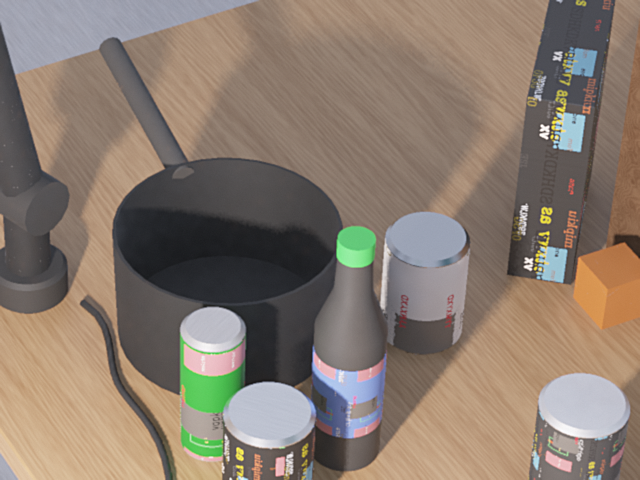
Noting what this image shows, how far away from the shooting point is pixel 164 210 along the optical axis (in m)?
2.192

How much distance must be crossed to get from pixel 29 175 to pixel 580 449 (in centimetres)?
53.0

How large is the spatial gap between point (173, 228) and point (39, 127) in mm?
253

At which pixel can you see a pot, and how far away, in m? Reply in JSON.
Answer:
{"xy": [217, 251], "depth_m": 2.247}

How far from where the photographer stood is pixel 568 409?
1.958 metres

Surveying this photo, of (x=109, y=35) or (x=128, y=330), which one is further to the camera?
(x=109, y=35)

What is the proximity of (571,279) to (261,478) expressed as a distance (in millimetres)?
434

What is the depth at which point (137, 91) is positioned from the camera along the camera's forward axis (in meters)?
2.226

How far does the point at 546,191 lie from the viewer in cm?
217.9

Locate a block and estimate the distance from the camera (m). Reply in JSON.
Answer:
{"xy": [609, 285], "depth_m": 2.170}

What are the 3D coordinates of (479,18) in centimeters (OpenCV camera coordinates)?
(16.8, -23.3, 256.6)

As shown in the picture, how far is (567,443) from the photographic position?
1949 millimetres

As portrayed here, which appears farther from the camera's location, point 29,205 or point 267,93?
point 267,93

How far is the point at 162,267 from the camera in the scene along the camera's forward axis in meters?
2.230

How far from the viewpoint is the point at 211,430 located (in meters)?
2.023

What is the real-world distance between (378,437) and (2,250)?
0.399 metres

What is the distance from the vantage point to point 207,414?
2.012 metres

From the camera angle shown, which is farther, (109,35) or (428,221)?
(109,35)

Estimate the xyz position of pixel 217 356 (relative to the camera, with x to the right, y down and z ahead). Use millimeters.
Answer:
(-83, 94, 1970)
